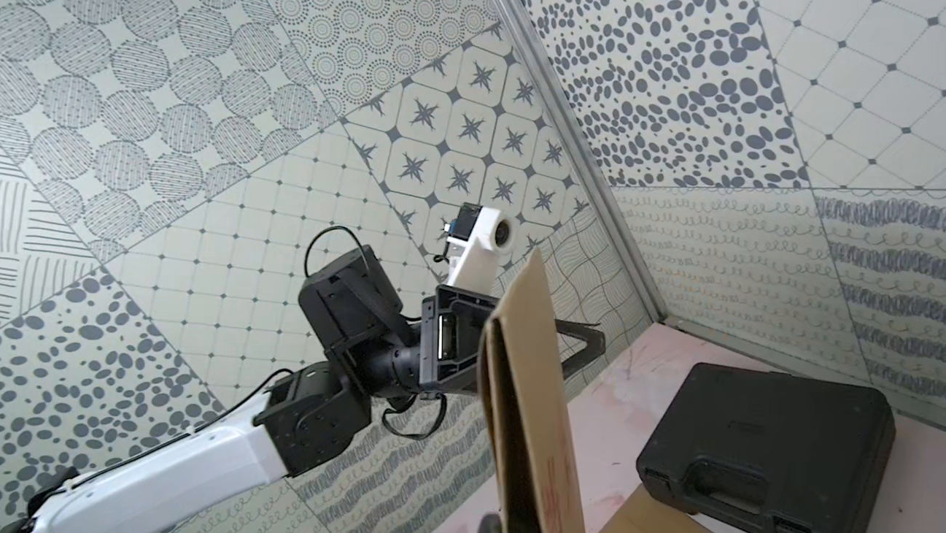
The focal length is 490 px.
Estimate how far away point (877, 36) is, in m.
0.41
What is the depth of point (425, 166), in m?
0.78
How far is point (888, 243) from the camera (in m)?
0.51
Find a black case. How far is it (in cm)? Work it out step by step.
Pixel: (766, 450)
Opposite edges: (739, 528), (803, 378)
Apparent span = sqrt((803 - 739)^2 + (528 - 378)^2) = 163 px
Real span: about 18.4 cm
Depth = focal length * real span / apparent span = 490 * 18.4 / 163 = 55.3 cm
